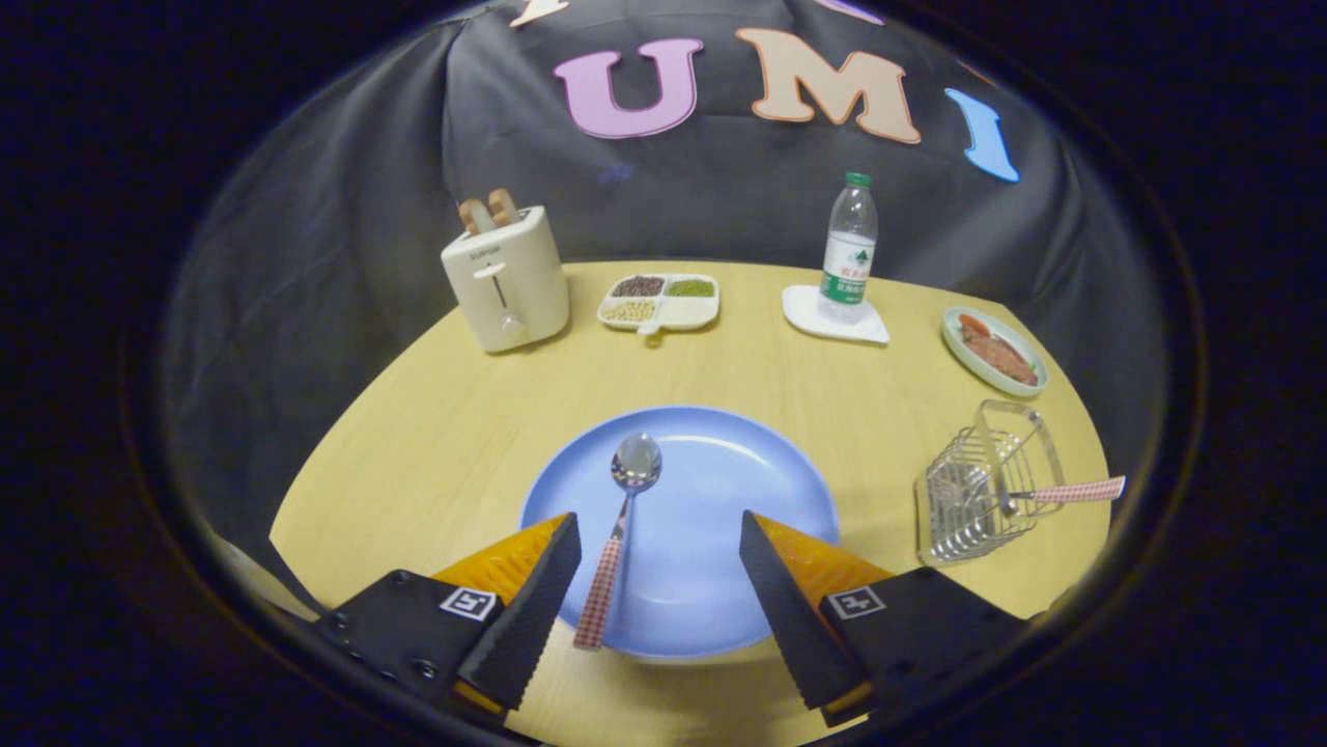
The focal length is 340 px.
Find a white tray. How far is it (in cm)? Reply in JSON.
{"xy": [684, 312], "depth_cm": 43.3}
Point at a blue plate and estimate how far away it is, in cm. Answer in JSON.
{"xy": [684, 613], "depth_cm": 16.2}
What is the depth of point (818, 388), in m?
0.33
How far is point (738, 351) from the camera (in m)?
0.38
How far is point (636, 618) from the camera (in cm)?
15.9
